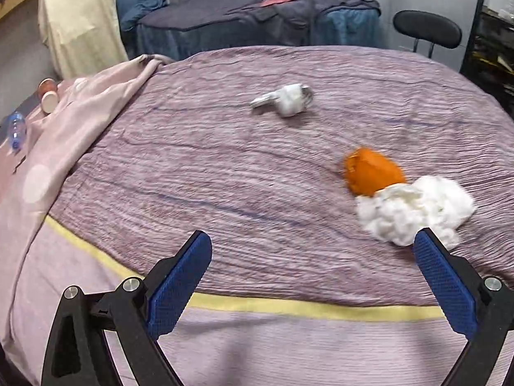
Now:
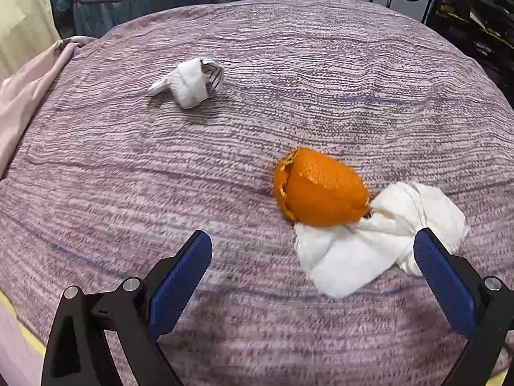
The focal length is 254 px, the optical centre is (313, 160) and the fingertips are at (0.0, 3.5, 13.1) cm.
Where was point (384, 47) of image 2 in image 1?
[419, 87]
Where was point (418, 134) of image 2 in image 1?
[442, 145]
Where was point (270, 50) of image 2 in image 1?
[341, 85]
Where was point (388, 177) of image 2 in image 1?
[420, 173]
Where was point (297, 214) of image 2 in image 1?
[360, 187]
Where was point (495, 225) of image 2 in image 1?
[496, 205]
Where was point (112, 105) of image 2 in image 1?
[215, 110]
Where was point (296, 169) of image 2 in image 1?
[361, 158]
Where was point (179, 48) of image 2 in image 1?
[269, 77]
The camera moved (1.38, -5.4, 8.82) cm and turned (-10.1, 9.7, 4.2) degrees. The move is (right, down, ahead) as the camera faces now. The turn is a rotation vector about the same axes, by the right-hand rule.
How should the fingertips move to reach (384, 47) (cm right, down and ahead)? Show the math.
In image 1: (419, 87)
Lens distortion: too large to triangulate
Depth by eye: about 22.8 cm
Right of the camera: about 7.0 cm
Down from the camera: about -11.3 cm
From the fingertips = (right, down, depth) - fingertips = (7.0, -11.3, 22.8) - (0.0, 3.5, 13.1) = (7.0, -14.8, 9.7) cm
Would closing now pinch that exact spot? no
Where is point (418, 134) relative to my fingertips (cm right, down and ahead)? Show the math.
In image 1: (442, 145)
Lens distortion: noticeable, but triangulation still works here
Corrected for the turn = (442, 145) rotated by (10.1, -9.7, -4.2) degrees = (392, 94)
Parallax in y = 94 - 134 = -40 px
Pixels from centre = 94 - 160 = -66 px
Depth = (focal length * move down - pixels from centre * move ahead) / parallax = (254 * (-5.4) - (-66) * 8.82) / (-40) = (-1371.6 - (-582.12)) / (-40) = -789.48 / (-40) = 19.7 cm
Right of the camera: about 8.7 cm
Down from the camera: about -2.2 cm
From the fingertips = (right, down, depth) - fingertips = (8.7, -2.2, 19.7) - (0.0, 3.5, 13.1) = (8.7, -5.7, 6.6) cm
Would closing now pinch that exact spot? no
